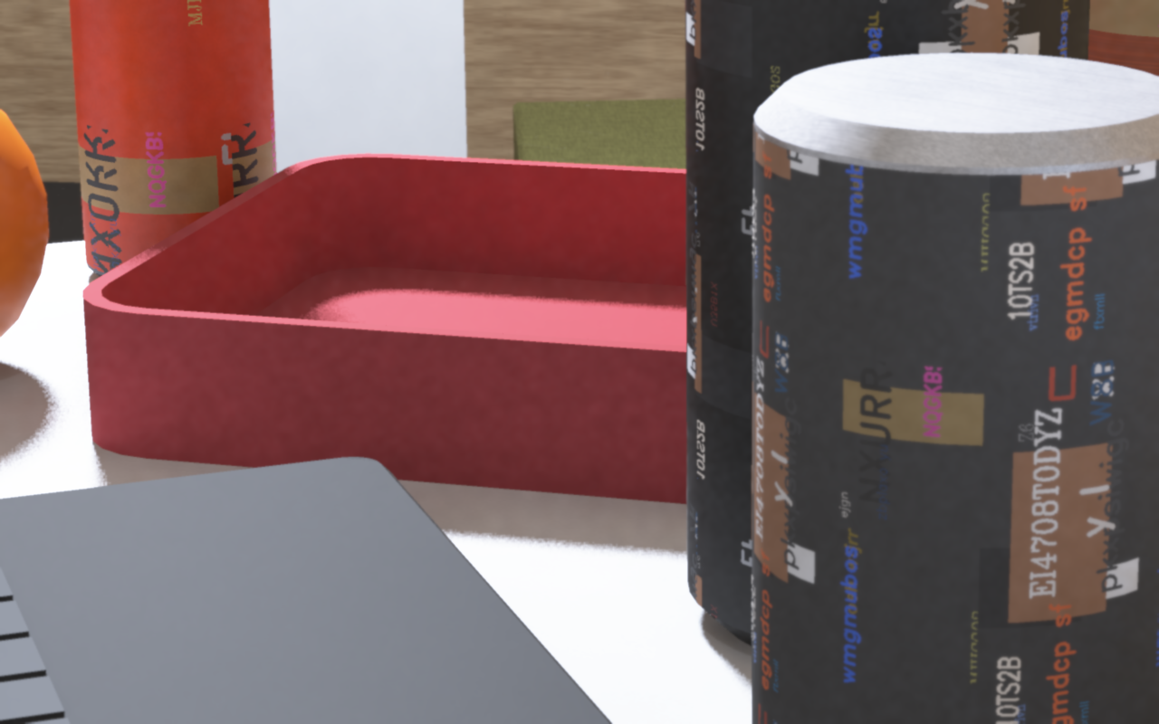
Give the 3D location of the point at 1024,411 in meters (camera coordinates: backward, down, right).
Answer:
(-0.413, 0.007, 0.062)

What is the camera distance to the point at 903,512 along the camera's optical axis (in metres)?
0.42

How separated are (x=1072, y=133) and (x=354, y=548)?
0.681ft

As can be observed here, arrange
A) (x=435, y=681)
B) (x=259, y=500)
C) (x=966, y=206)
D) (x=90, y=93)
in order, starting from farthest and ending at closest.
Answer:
(x=90, y=93) → (x=259, y=500) → (x=435, y=681) → (x=966, y=206)

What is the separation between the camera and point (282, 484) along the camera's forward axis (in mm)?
605

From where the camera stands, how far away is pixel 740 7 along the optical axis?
1.670ft

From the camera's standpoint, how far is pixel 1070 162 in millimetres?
404

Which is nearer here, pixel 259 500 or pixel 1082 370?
pixel 1082 370

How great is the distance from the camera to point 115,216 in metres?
0.79

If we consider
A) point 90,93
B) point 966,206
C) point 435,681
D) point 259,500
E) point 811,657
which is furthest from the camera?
point 90,93

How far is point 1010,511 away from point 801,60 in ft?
0.38

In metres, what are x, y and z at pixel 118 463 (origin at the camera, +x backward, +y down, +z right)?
(-0.657, 0.023, -0.102)

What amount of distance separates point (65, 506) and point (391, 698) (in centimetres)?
12.3

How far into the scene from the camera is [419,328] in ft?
2.09

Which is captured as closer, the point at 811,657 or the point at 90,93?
the point at 811,657

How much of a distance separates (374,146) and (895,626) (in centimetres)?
191.9

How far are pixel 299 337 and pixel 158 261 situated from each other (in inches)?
2.92

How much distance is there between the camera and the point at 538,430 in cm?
63.1

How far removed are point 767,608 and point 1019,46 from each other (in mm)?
118

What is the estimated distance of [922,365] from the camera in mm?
413

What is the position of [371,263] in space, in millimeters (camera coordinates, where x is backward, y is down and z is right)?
(-806, -27, -57)

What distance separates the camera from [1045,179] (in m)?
0.40
